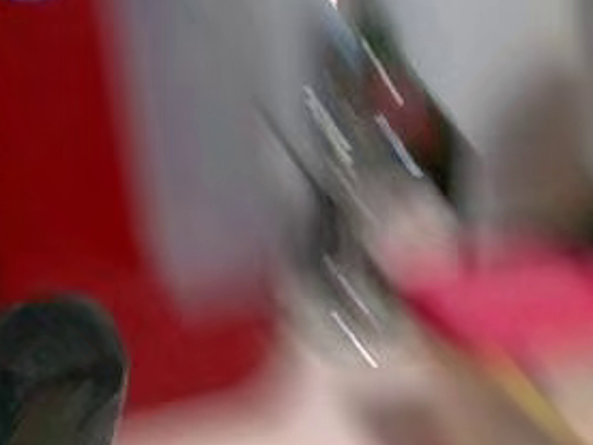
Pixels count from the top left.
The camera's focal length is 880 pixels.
Query: How much farther from the viewer is the spot at (349, 323) than the spot at (177, 239)?
Result: 108 millimeters
Query: Which of the spot at (527, 426) and the spot at (93, 155) is at the front, depth-wise?
Result: the spot at (527, 426)
Query: Give an estimate of the distance between the spot at (93, 155) and the spot at (527, 426).
Result: 191 millimeters
Query: Depth to the spot at (147, 99), please.
Result: 345 millimeters
